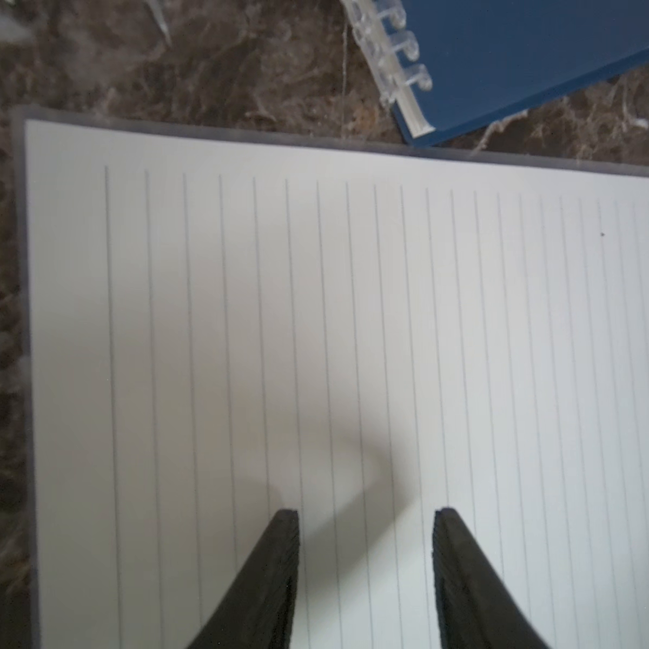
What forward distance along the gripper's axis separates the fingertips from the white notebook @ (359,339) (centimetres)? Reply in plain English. Along the tool axis, the white notebook @ (359,339) sits beyond the tool tip by 3.6 centimetres.
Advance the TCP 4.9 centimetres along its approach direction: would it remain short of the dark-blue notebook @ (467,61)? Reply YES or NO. YES.
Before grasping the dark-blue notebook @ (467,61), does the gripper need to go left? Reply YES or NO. NO.
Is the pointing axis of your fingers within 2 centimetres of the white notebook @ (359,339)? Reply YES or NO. NO.
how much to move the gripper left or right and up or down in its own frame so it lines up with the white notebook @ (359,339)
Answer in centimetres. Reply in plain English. The sideways and vertical offset from the gripper's axis to the white notebook @ (359,339) is 0.2 centimetres left and 3.3 centimetres up.
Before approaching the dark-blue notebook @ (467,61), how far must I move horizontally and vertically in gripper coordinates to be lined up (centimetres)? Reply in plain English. In gripper coordinates, pointing the fingers straight at the dark-blue notebook @ (467,61) calls for a shift of 3.4 centimetres right and 10.6 centimetres up.
